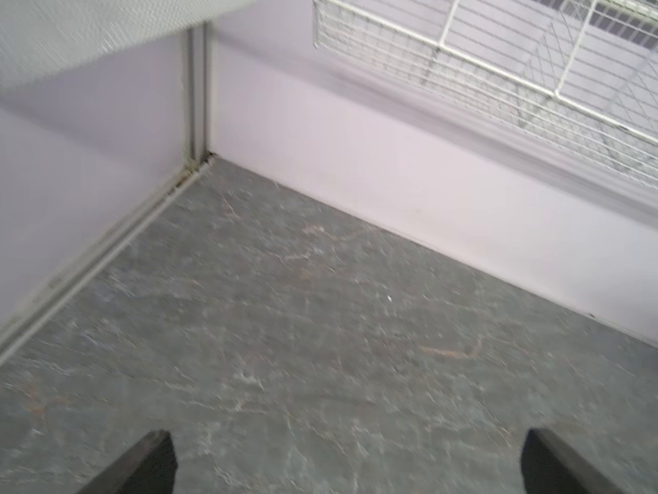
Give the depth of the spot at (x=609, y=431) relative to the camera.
45.6 cm.
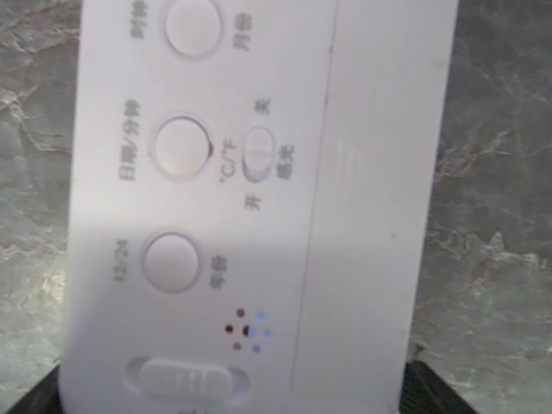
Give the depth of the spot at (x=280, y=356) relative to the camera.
7.9 cm.
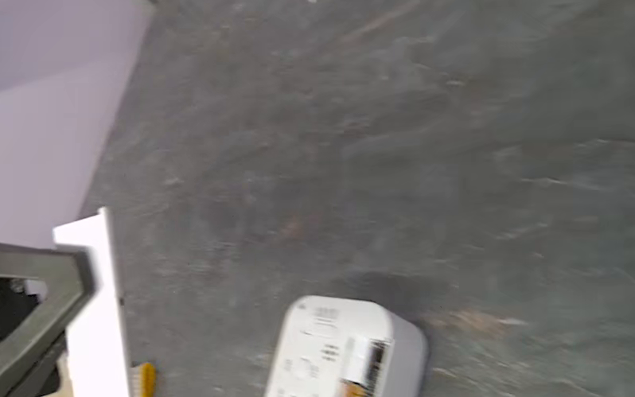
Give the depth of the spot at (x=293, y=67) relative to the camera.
55.3 cm.
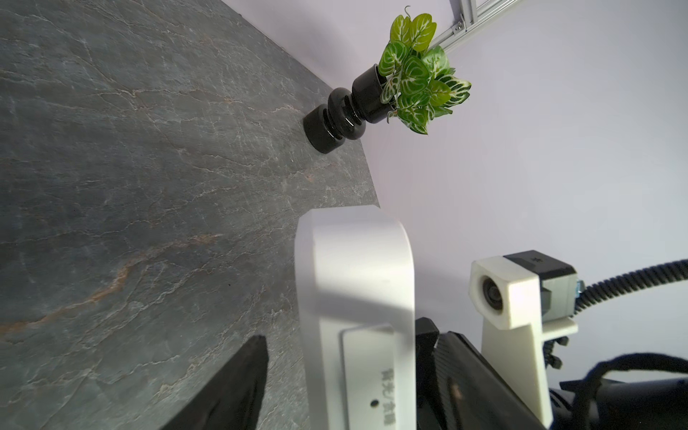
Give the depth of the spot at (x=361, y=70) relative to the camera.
72.0 cm.
